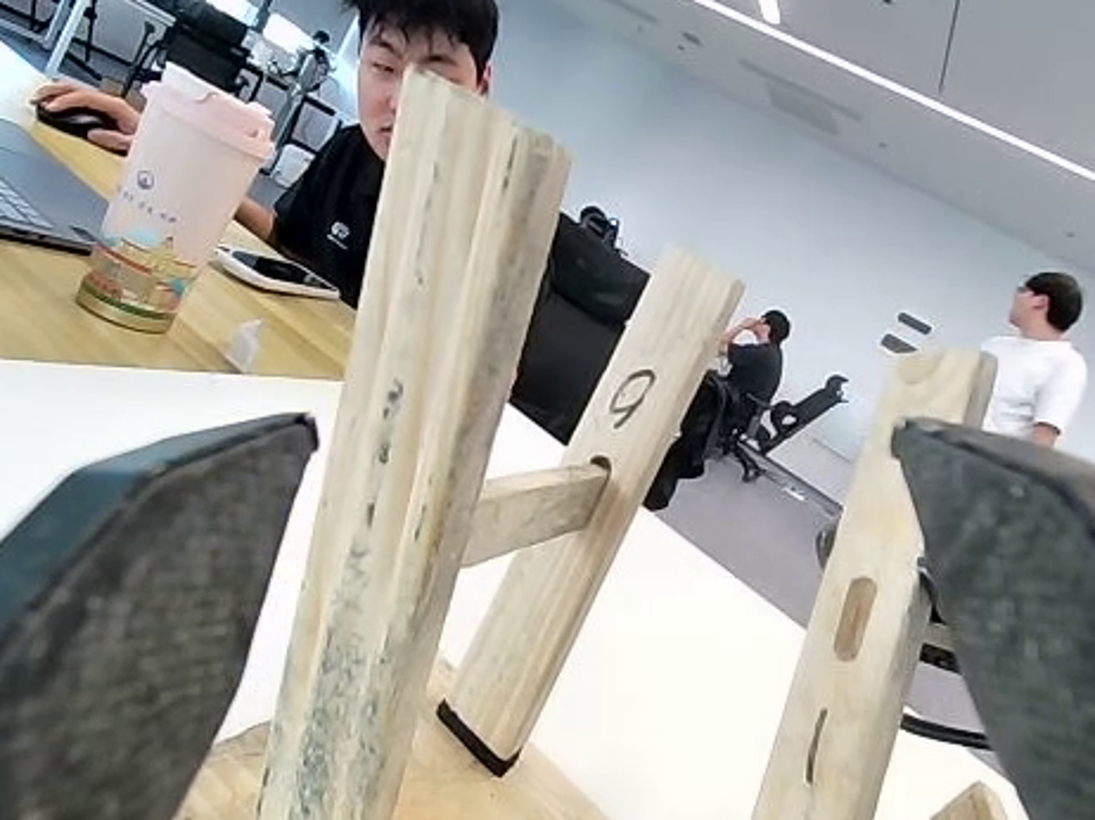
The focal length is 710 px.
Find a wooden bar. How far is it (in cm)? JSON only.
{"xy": [572, 491], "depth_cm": 25.5}
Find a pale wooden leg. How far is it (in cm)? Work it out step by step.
Location: (534, 645)
Endpoints: (472, 747), (706, 265)
Size in pixels = √((706 − 472)² + (747 − 265)²) = 536 px
True size ≈ 21.8 cm
Distance = focal length × true size ÷ size in pixels = 710 × 21.8 ÷ 536 = 28.9 cm
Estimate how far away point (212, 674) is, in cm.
7.3
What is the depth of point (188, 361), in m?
0.527
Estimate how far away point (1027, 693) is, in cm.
6.7
